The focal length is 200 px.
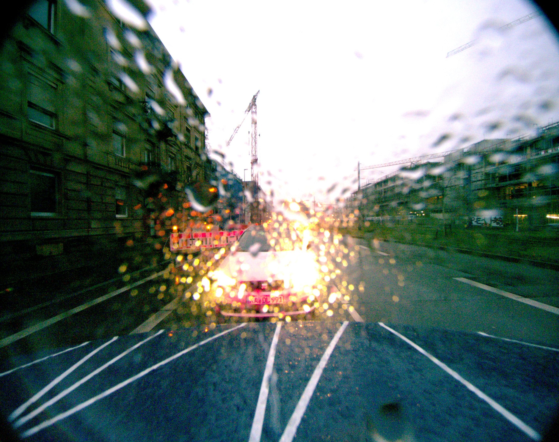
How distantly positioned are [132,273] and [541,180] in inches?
2315

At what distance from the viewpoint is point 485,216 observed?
133ft

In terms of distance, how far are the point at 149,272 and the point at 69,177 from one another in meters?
6.29

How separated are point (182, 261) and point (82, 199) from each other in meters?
5.36

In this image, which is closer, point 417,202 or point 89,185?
point 89,185

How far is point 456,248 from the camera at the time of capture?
913cm

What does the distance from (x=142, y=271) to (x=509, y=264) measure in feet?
39.7

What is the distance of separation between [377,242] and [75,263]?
49.7 feet

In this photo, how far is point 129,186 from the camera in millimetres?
12076

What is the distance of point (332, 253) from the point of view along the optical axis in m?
9.16

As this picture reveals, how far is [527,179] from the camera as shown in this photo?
122ft

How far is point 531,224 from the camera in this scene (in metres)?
32.5

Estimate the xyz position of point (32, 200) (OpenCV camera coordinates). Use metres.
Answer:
(-9.72, -0.88, 7.68)

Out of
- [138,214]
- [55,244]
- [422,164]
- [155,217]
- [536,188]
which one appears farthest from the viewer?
[422,164]

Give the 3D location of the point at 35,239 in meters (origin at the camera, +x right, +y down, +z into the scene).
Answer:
(-9.37, 0.64, 7.52)

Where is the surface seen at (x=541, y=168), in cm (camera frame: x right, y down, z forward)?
(4505, -952, 3392)

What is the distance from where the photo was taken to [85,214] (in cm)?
943

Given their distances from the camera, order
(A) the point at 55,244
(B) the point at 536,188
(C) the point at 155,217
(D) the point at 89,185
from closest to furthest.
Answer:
(A) the point at 55,244 < (D) the point at 89,185 < (C) the point at 155,217 < (B) the point at 536,188

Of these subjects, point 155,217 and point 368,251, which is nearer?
point 368,251

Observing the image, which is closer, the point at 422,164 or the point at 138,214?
the point at 138,214

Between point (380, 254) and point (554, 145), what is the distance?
188ft

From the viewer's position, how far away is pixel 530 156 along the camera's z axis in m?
36.7

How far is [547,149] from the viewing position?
37.8 meters
